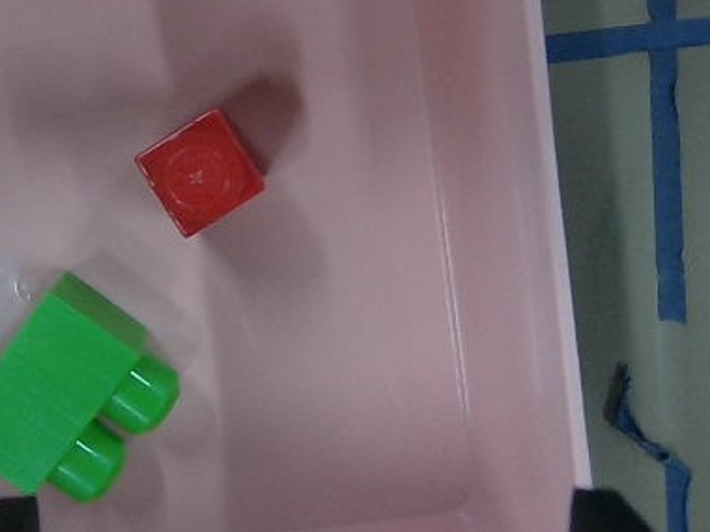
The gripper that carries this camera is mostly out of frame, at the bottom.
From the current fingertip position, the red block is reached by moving 24 mm left, 53 mm up and 130 mm forward.
